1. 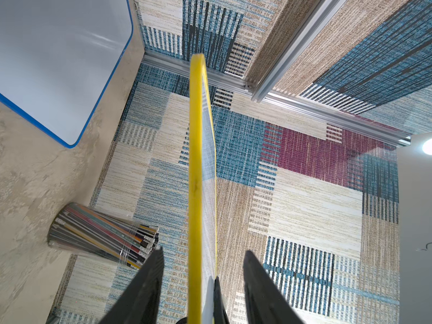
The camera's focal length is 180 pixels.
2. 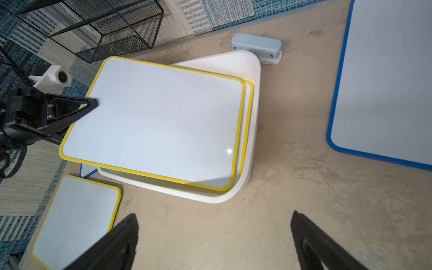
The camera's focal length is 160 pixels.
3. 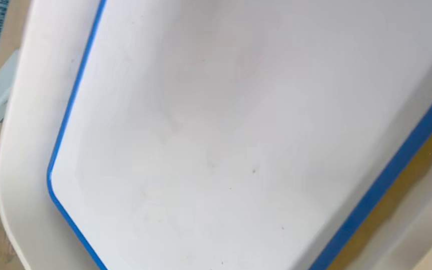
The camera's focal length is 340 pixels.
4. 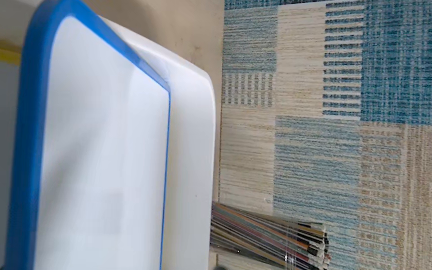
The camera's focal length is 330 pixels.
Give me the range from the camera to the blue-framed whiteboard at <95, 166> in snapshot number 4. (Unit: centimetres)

11.6 centimetres

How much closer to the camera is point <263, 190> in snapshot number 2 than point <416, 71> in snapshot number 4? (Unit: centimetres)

44.8 centimetres

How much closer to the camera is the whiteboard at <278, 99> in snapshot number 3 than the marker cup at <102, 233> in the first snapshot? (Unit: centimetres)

15.3 centimetres

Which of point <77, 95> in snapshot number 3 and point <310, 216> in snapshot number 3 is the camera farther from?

point <77, 95> in snapshot number 3

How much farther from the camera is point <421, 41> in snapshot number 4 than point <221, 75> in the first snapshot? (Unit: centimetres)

9.7 centimetres

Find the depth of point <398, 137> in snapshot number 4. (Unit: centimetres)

72.6 centimetres

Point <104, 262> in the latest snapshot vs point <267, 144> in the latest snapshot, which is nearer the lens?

point <104, 262> in the latest snapshot

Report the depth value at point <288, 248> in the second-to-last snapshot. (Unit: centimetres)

18.6 centimetres

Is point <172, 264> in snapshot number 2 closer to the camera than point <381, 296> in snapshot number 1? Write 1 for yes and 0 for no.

1

